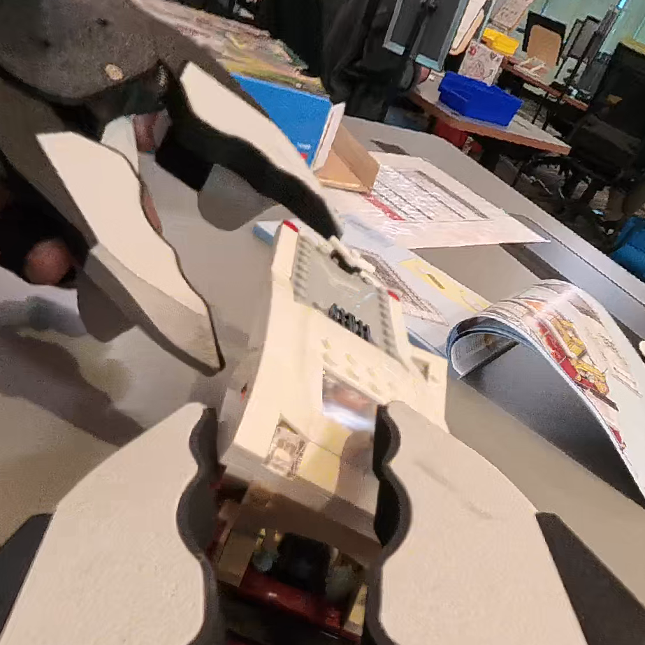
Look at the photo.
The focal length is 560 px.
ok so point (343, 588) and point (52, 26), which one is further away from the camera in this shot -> point (52, 26)
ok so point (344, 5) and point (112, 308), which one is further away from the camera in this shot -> point (344, 5)
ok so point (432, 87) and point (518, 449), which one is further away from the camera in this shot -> point (432, 87)
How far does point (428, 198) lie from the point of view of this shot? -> 0.682 metres
